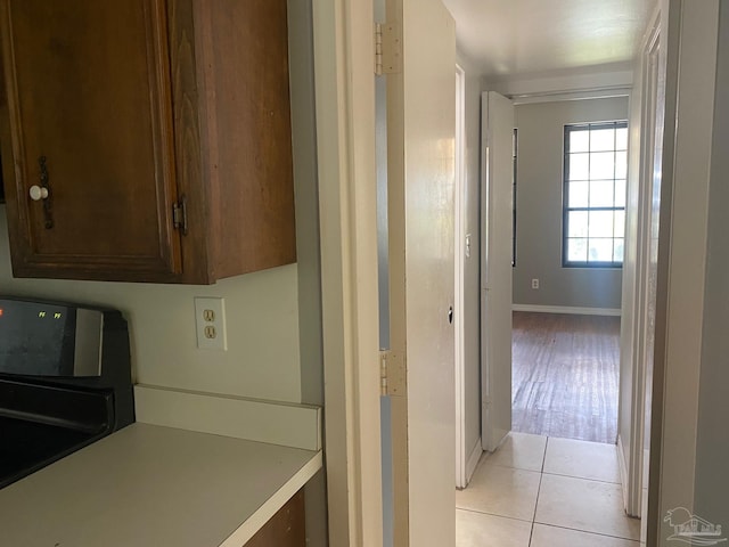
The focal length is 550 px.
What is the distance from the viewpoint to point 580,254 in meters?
6.59

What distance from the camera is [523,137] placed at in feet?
21.5

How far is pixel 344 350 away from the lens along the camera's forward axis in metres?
1.13

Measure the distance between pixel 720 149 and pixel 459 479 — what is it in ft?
6.51

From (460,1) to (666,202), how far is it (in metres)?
1.09

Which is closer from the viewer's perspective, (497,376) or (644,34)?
(644,34)

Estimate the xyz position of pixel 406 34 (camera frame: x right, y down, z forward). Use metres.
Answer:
(0.10, -0.56, 1.30)

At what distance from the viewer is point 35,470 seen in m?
1.07

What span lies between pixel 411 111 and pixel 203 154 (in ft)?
2.13

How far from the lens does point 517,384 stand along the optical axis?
4309 mm

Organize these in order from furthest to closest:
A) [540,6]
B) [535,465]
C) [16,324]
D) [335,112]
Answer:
1. [535,465]
2. [540,6]
3. [16,324]
4. [335,112]

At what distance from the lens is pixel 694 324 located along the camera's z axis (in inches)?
53.8

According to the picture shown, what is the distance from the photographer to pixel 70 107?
37.4 inches

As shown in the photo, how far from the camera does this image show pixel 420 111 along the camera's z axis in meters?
1.45

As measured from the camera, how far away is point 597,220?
6.43 metres

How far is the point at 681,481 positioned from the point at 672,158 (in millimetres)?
832

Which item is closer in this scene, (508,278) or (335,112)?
(335,112)

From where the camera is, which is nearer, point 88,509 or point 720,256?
point 88,509

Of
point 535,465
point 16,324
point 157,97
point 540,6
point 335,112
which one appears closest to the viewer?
point 157,97

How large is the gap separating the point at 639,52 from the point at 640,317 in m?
1.21

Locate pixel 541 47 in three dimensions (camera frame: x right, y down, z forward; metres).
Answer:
(0.84, -1.08, 2.62)

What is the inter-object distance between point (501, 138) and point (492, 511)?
192cm

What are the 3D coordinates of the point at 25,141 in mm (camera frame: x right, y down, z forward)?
(-609, -236, 987)
